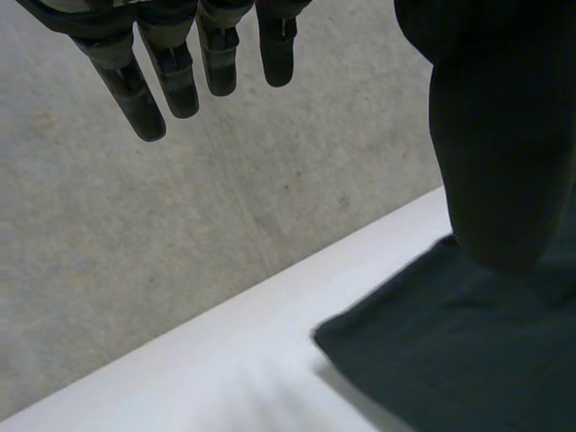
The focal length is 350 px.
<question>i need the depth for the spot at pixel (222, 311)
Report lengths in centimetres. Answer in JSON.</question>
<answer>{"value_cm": 62.9}</answer>
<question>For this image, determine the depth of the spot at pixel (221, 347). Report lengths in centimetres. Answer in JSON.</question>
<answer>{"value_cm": 49.2}</answer>
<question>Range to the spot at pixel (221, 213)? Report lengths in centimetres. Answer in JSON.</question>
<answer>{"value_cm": 67.7}</answer>
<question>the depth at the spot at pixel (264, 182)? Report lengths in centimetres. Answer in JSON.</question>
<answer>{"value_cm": 70.8}</answer>
